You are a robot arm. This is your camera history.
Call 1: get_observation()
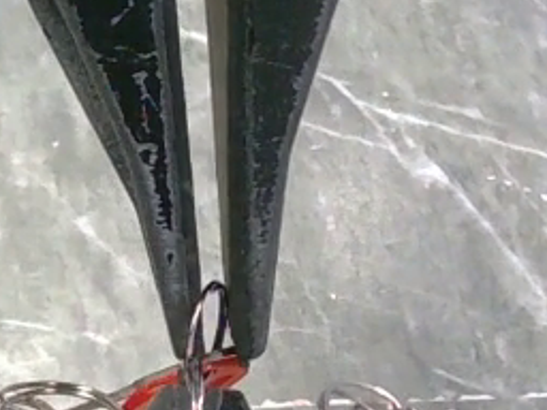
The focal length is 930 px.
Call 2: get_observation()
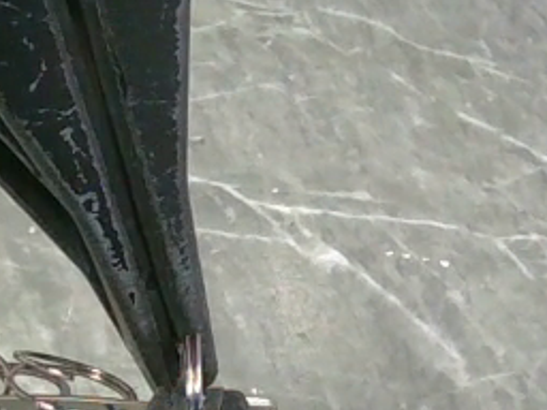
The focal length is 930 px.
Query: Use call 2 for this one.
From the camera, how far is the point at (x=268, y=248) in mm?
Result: I'd say 468 mm.
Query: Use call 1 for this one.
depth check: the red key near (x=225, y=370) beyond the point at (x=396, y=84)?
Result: no
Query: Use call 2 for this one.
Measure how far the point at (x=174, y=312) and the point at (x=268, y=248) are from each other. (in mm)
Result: My estimate is 312 mm.
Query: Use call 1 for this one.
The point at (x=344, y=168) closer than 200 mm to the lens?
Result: no
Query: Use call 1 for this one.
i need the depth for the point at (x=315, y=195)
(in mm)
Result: It's 444 mm away.
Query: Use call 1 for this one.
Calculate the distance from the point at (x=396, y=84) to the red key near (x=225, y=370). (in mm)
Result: Best guess: 343 mm.
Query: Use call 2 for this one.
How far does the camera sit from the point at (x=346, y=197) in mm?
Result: Estimated at 496 mm.
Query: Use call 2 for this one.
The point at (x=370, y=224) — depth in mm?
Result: The point at (x=370, y=224) sits about 488 mm away.
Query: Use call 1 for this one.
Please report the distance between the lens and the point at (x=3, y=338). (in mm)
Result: Roughly 382 mm.
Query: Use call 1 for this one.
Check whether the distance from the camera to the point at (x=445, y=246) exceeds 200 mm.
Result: yes
